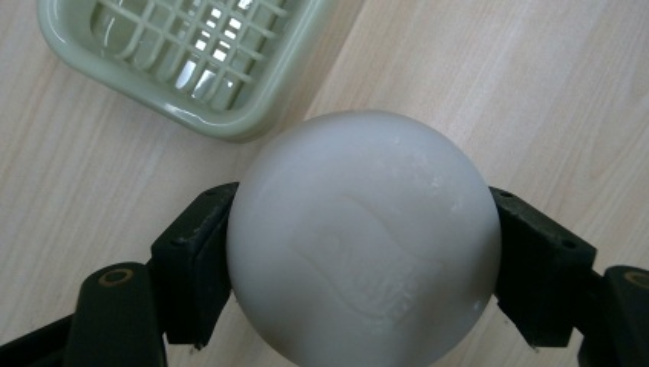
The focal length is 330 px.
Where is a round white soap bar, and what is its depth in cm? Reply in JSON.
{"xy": [363, 231], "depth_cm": 7.0}
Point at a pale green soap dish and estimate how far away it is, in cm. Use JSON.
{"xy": [201, 57], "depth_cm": 13.4}
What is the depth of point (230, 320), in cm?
16.2
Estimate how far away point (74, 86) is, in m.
0.14
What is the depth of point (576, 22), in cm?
15.5
